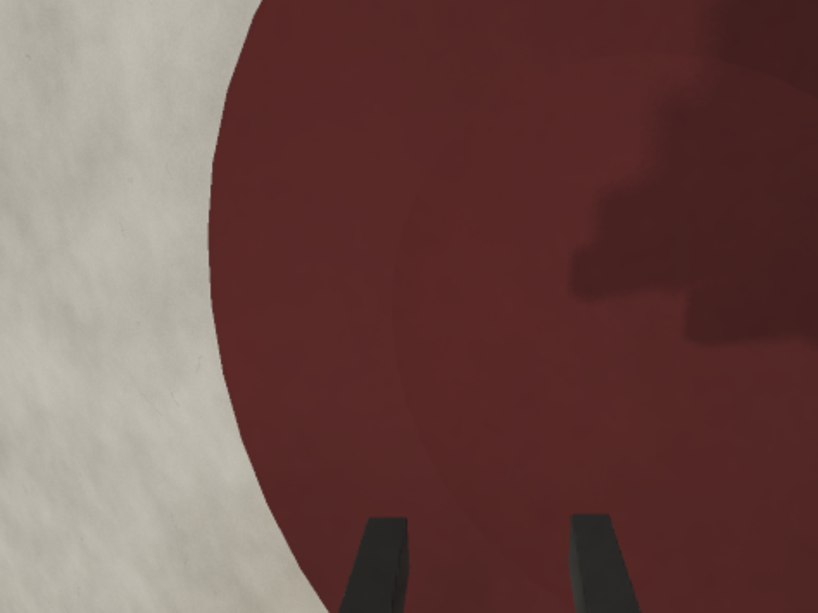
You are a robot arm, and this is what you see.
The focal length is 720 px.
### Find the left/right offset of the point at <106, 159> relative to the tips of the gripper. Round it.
left 6 in

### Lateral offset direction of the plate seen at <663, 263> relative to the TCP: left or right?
right

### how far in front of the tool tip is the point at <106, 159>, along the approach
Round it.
7 in

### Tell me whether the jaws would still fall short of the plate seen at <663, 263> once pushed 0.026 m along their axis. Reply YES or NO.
YES

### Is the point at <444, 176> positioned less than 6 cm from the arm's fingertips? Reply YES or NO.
NO

